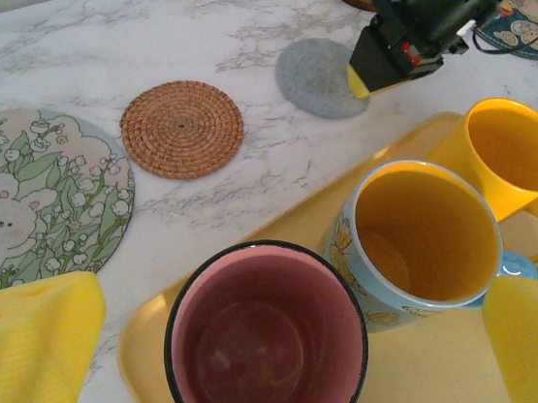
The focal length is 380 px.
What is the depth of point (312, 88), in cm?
38.9
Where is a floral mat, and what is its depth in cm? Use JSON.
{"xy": [40, 202], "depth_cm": 29.2}
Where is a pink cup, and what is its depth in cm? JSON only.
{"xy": [267, 333], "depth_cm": 26.2}
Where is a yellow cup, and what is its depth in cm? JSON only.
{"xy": [519, 154], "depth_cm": 30.1}
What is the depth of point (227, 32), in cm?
41.7
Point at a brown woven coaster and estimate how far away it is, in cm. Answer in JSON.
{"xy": [181, 128], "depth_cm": 34.2}
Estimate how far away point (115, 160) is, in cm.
31.9
